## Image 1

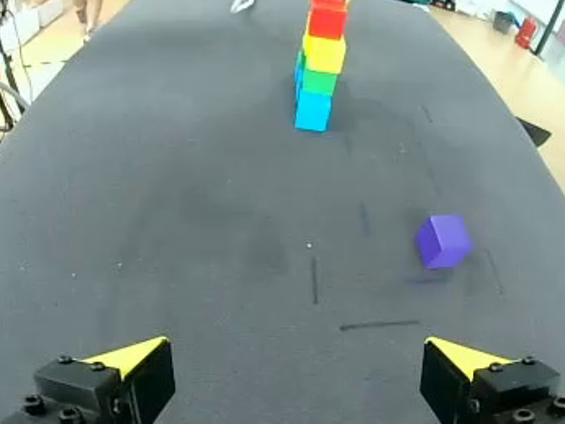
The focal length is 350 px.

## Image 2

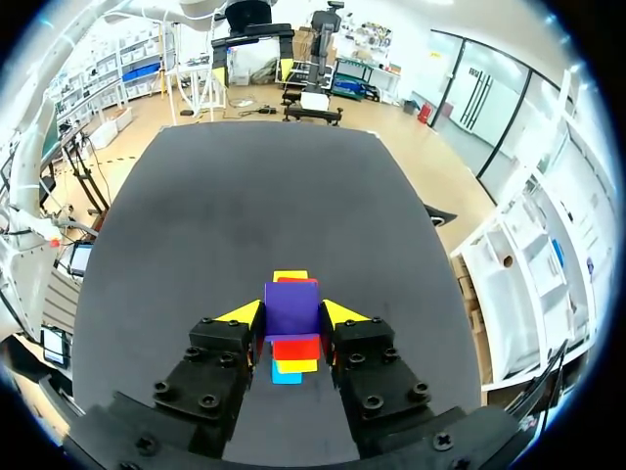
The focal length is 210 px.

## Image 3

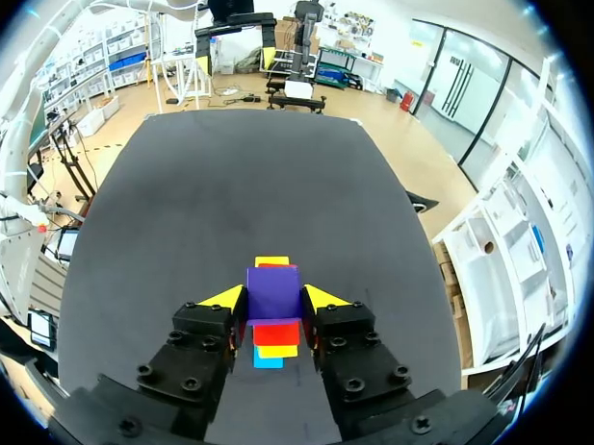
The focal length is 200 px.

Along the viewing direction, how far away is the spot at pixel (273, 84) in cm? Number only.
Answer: 230.1
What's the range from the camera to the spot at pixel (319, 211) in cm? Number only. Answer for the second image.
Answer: 34.8
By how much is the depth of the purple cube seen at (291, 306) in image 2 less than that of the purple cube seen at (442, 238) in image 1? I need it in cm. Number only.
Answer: 12.2
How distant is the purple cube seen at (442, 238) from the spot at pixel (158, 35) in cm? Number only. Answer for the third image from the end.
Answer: 47.8
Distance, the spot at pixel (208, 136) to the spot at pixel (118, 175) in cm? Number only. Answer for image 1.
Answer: 9.1
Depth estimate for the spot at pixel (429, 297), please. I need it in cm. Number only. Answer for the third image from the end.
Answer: 22.9
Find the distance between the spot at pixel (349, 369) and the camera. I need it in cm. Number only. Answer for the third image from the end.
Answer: 19.4
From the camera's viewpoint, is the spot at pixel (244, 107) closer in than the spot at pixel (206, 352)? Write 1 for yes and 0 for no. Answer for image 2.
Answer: 0
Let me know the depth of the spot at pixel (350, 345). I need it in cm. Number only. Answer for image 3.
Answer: 6.7
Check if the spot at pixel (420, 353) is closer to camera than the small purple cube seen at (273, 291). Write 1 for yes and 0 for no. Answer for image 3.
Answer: 0
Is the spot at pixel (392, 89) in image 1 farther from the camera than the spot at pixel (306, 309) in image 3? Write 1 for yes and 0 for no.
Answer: 1
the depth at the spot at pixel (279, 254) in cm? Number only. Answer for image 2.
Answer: 29.0
